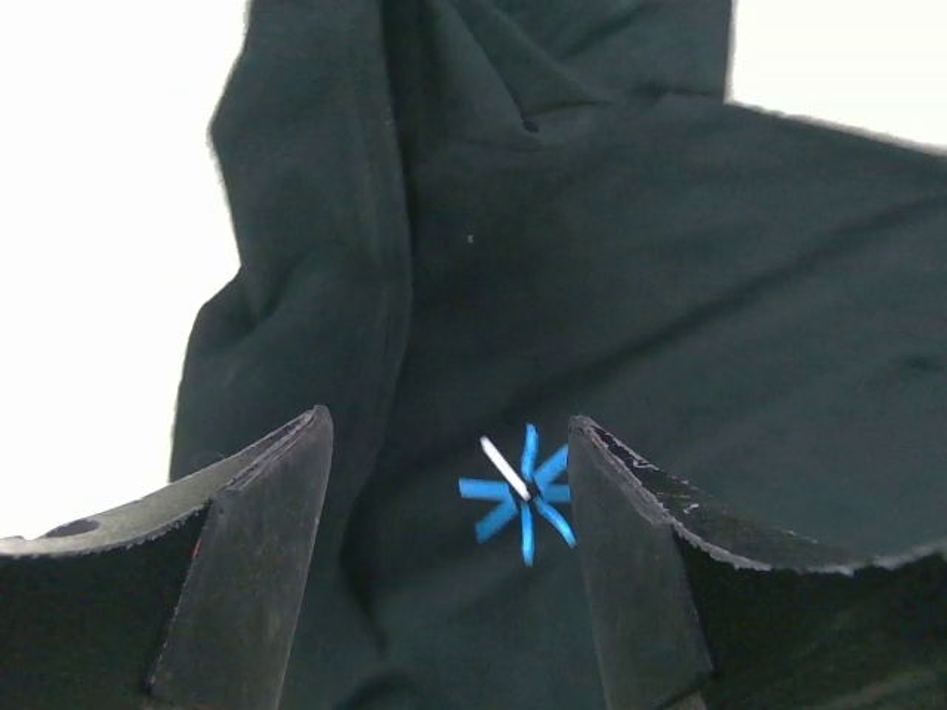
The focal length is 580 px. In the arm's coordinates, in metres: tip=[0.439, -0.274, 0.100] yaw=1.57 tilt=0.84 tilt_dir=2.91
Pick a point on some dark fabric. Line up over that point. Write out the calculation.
Dark fabric: pixel (511, 221)
Spot straight below the gripper: (407, 388)
Offset right in the image ~ 0.039 m
Offset up in the image ~ 0.066 m
Image right, in the arm's axes = (cos(yaw), sin(yaw)) = (cos(1.57), sin(1.57)) = (0.001, 1.000)
Image up, in the arm's axes = (-sin(yaw), cos(yaw)) = (-1.000, 0.001)
Move = offset right * image right + offset up * image up = 0.039 * (0.001, 1.000) + 0.066 * (-1.000, 0.001) = (-0.066, 0.039) m
New position = tip + move = (0.439, -0.274) + (-0.066, 0.039) = (0.373, -0.235) m
Length of the move = sqrt((-0.066)**2 + 0.039**2) = 0.077 m
Lined up to begin with (within 0.02 m)? 0.077 >= 0.02, so no
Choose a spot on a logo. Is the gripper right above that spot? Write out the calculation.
Logo: pixel (530, 491)
Spot straight below the gripper: (407, 388)
Offset right in the image ~ 0.048 m
Offset up in the image ~ -0.041 m
Image right, in the arm's axes = (cos(yaw), sin(yaw)) = (cos(1.57), sin(1.57)) = (0.001, 1.000)
Image up, in the arm's axes = (-sin(yaw), cos(yaw)) = (-1.000, 0.001)
Move = offset right * image right + offset up * image up = 0.048 * (0.001, 1.000) + (-0.041) * (-1.000, 0.001) = (0.041, 0.048) m
New position = tip + move = (0.439, -0.274) + (0.041, 0.048) = (0.480, -0.226) m
Length of the move = sqrt(0.041**2 + 0.048**2) = 0.063 m
Lined up (within 0.02 m)? 0.063 >= 0.02, so no
